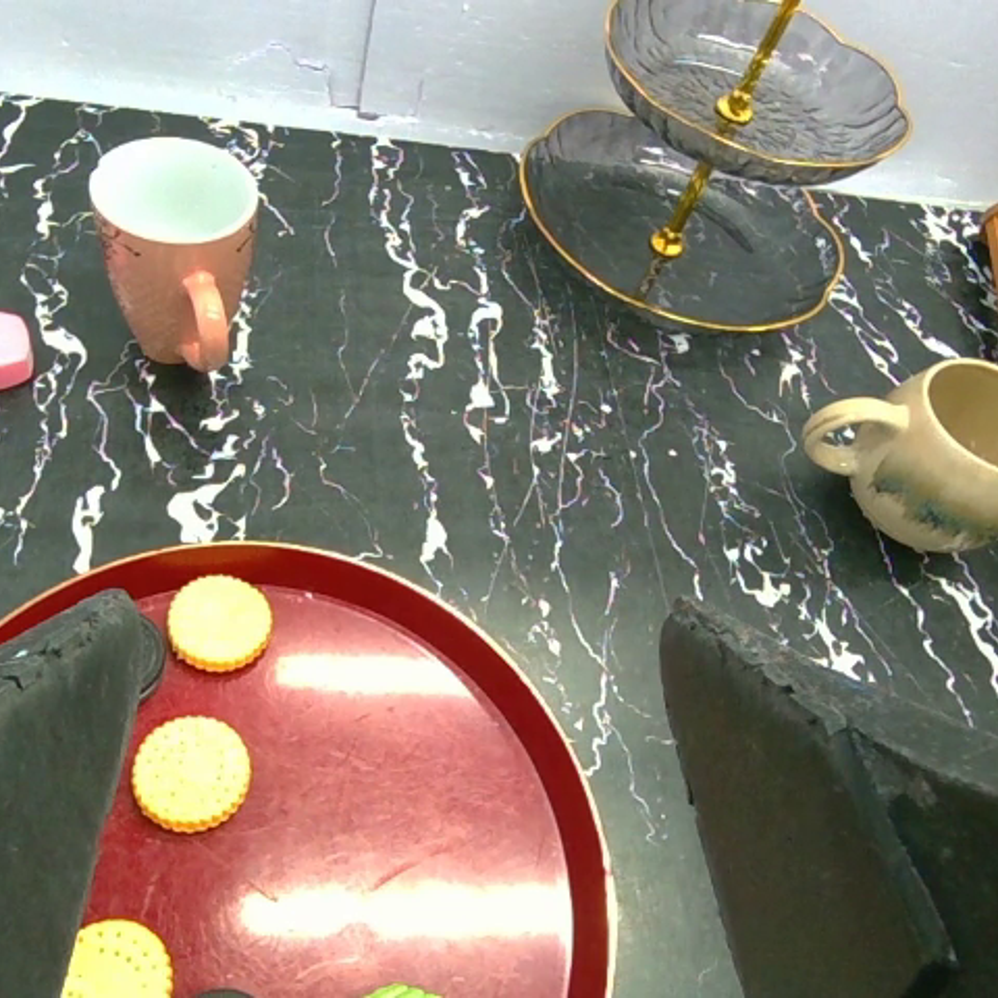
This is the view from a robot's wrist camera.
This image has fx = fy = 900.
If pixels are streamed from the bottom row upward, does the pink-sided mug near [173, 188] arrive before the beige mug near [951, 458]?
no
If the pink-sided mug near [173, 188] rolls and bumps the beige mug near [951, 458], does the beige mug near [951, 458] get pushed right or left as the camera sees it?
right
Tallying items from right to left across the image, does the beige mug near [951, 458] get tallied before the pink-sided mug near [173, 188]?
yes
If the picture were flipped upside down, would the pink-sided mug near [173, 188] be below the beige mug near [951, 458]?
yes
